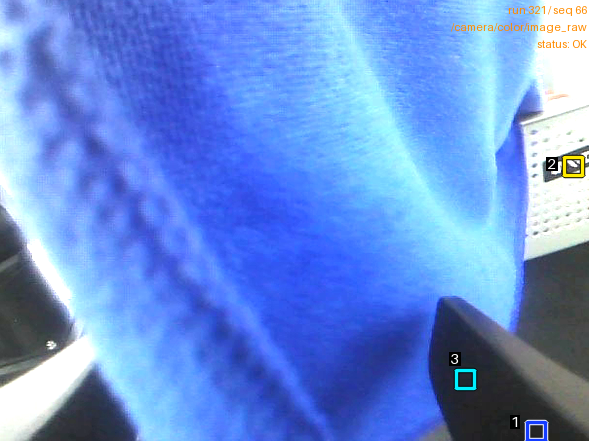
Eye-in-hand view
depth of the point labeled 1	8.0 cm
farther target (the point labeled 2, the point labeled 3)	The point labeled 2
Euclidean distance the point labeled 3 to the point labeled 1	2.5 cm
